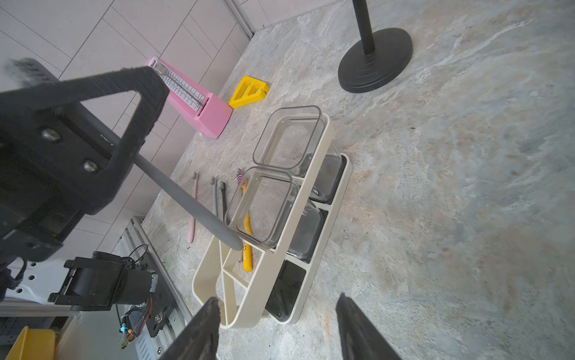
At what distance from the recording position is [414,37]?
0.33 meters

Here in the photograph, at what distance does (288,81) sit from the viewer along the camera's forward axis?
48.5 cm

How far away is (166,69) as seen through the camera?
453 millimetres

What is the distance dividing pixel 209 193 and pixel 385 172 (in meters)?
0.38

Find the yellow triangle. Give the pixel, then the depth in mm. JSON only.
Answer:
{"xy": [249, 91], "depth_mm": 536}

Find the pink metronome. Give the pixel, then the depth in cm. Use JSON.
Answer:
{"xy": [214, 115], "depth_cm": 53.5}

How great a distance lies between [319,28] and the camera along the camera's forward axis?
500mm

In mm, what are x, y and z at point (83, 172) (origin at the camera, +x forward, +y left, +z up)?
(126, 121, 11)

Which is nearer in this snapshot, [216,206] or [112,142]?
[112,142]

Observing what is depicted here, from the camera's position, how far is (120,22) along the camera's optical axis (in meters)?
0.53

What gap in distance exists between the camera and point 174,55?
621 mm

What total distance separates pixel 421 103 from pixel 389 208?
150 millimetres

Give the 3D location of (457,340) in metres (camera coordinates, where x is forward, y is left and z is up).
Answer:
(0.174, -0.156, -0.120)

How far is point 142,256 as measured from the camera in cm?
51.4

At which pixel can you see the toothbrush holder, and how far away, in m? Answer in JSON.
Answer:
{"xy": [249, 295], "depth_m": 0.184}

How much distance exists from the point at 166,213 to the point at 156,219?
0.159 feet

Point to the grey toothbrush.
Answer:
(186,202)

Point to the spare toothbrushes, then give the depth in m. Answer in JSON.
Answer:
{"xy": [214, 189], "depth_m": 0.471}

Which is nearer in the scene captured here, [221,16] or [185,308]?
[185,308]

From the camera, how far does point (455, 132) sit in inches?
9.44

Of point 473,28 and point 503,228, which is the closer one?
point 503,228

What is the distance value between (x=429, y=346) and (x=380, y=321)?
4.1cm
